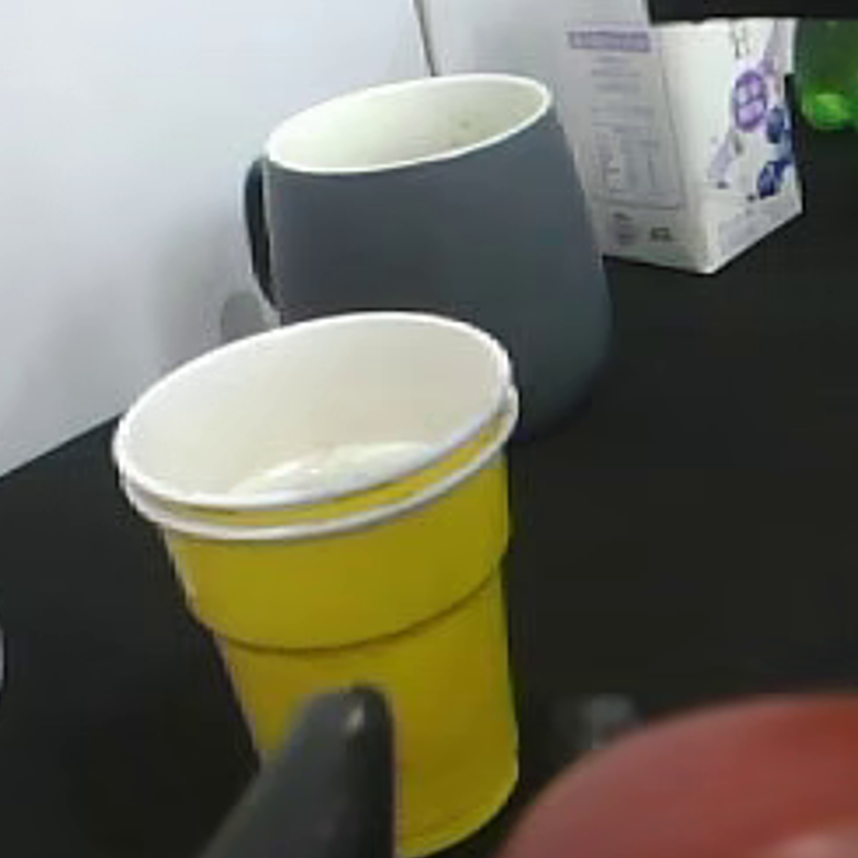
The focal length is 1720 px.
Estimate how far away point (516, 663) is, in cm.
36.5
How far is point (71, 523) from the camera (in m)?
0.465
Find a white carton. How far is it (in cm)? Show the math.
Position in the image: (670, 64)
Edges: (557, 82), (789, 48)
Size in pixels = √((789 - 557)² + (82 - 48)²) = 234 px
Real size ≈ 7.6 cm
Depth = focal length × real size / size in pixels = 1720 × 7.6 / 234 = 55.9 cm
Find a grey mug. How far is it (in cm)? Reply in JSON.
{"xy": [425, 218], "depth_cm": 43.7}
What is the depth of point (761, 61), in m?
0.551
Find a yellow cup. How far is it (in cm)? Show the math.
Position in the image: (337, 572)
Edges: (178, 584), (504, 587)
Size in pixels = √((504 - 178)² + (587 - 584)²) = 326 px
Real size ≈ 5.8 cm
Depth = focal length × real size / size in pixels = 1720 × 5.8 / 326 = 30.6 cm
